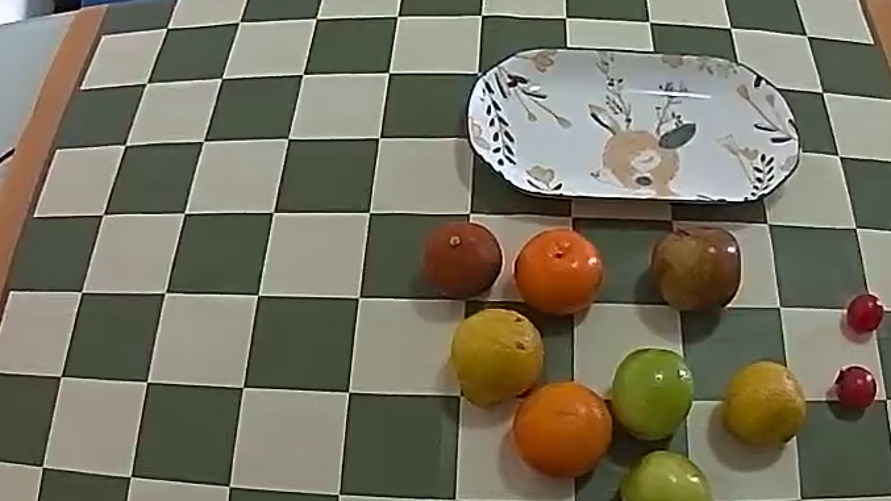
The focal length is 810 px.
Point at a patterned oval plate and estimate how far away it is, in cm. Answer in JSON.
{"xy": [567, 120], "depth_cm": 66.0}
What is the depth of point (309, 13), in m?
0.733
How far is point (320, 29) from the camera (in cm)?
72.3
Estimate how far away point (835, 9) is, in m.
0.743
